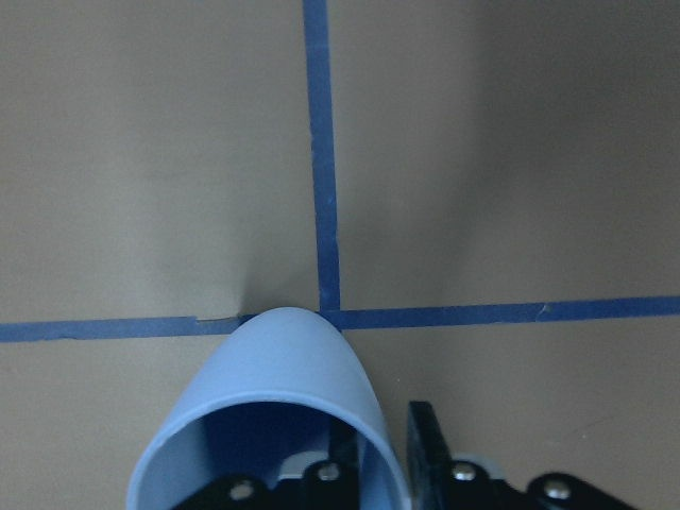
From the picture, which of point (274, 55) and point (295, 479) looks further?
point (274, 55)

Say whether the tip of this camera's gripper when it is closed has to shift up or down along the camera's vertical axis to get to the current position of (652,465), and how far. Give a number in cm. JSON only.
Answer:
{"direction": "down", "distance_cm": 5.2}

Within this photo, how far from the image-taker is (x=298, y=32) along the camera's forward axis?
0.20 m

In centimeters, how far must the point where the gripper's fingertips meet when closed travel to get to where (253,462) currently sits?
8.0

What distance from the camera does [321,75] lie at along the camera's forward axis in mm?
209

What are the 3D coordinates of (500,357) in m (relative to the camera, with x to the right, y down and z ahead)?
(0.077, 0.049, 0.241)

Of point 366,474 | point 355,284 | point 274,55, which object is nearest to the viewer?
point 366,474

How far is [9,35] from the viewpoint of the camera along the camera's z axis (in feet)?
0.67

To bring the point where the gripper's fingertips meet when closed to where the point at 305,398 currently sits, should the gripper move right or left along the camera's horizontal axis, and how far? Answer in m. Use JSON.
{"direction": "left", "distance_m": 0.023}

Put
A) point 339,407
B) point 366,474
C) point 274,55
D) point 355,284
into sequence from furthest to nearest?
1. point 355,284
2. point 274,55
3. point 339,407
4. point 366,474

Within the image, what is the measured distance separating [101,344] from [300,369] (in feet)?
0.44

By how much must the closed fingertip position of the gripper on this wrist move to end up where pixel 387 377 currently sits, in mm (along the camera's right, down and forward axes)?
(10, 2, 84)

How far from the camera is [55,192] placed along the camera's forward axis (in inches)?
8.73

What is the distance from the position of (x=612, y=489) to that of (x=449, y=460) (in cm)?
19.7

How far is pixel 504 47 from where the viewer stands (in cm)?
20.5

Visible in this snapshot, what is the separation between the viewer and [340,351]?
19.7 cm

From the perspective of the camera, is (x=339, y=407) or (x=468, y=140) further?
(x=468, y=140)

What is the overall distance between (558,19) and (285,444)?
0.712 feet

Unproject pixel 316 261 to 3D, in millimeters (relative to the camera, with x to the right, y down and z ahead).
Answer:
(-12, 2, 229)

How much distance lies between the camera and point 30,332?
239 millimetres

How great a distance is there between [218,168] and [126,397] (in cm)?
12.6

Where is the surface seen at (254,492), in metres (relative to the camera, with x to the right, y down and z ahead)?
(-0.019, 0.050, 0.104)

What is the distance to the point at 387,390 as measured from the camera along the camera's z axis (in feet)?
0.81

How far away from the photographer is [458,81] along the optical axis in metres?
0.21

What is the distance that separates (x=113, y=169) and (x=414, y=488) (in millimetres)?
185

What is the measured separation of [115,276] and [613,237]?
23.2cm

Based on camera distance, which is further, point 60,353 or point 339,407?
point 60,353
